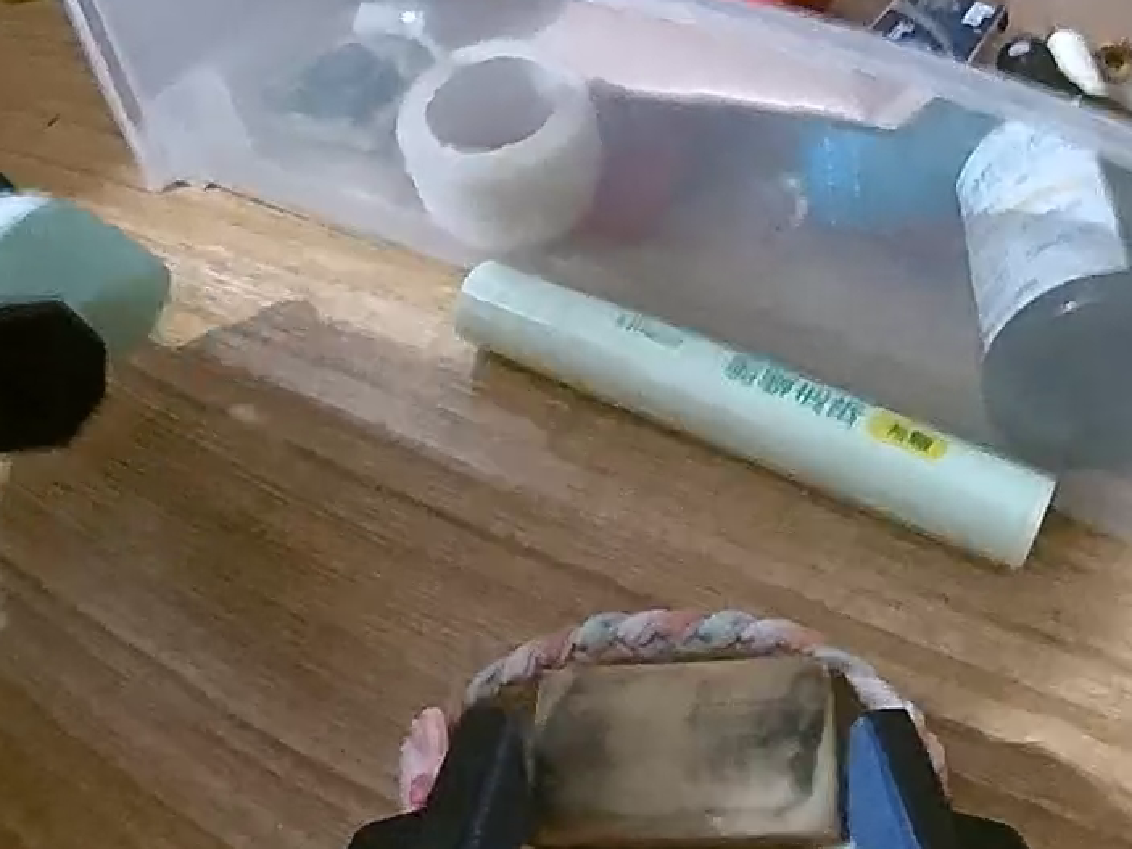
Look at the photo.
Query: If y grows downward from the top of the photo, does the wooden block at (673, 751) have a bigger y than the pale green tube?
Result: yes
Query: To slide the pale green tube until it touches the wooden block at (673, 751), which way, left or right, must the pale green tube be pushed as seen in the image?
Result: left
Query: For a person standing where the camera is and facing the same way, which hand, left or right, is farther from the pale green tube?
Result: left
Query: If this image loads line by line from the bottom up, which of the pale green tube or the wooden block at (673, 751) appears on screen first?
Result: the wooden block
